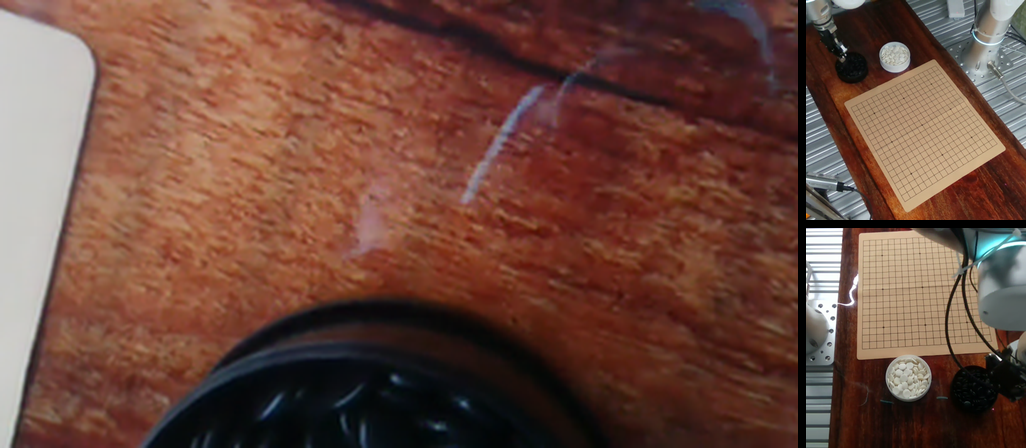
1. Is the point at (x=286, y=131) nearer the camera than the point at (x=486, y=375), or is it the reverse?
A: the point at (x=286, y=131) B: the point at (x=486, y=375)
B
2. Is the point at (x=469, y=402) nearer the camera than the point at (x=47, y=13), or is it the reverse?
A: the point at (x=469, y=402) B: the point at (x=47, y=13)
A
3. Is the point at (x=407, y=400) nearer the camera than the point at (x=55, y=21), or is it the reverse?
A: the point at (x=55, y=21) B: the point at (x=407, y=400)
B
